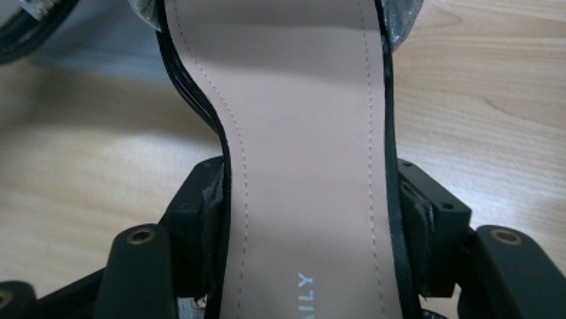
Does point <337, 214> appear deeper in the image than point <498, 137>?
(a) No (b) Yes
(a) No
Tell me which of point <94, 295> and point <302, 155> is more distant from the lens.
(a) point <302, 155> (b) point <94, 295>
(a) point <302, 155>
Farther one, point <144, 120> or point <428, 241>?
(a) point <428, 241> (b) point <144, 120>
(b) point <144, 120>
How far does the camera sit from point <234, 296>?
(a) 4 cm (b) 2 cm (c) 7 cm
(c) 7 cm
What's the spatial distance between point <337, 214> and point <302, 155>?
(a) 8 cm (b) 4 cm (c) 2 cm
(c) 2 cm
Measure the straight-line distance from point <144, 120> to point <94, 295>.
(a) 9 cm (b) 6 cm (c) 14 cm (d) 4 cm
(c) 14 cm
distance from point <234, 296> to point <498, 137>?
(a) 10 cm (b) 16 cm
(b) 16 cm
